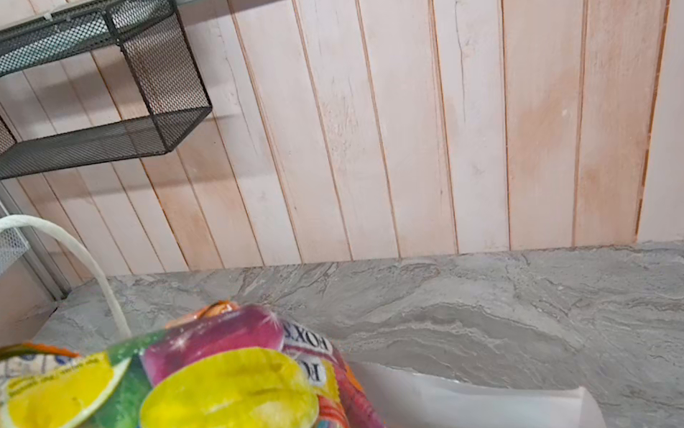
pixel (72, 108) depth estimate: 67 centimetres
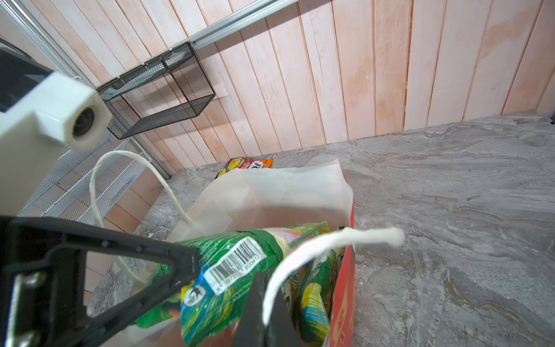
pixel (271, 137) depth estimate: 65 centimetres
